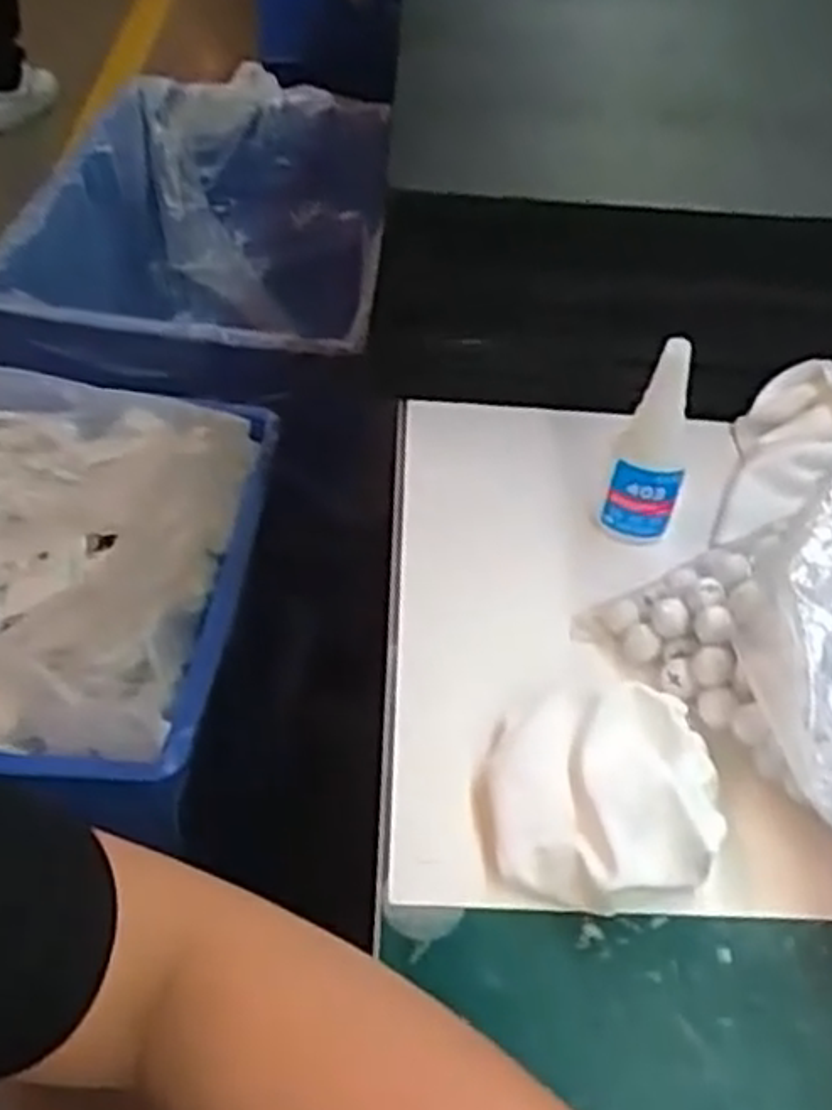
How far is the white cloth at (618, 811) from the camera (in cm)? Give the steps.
Edges: (481, 797), (719, 797)
Physical size ≈ 9.0 cm
Size in pixels = 719 − 481 = 238 px
Focal length ≈ 1120 px
Depth = focal length × physical size / size in pixels = 1120 × 9.0 / 238 = 42.4 cm
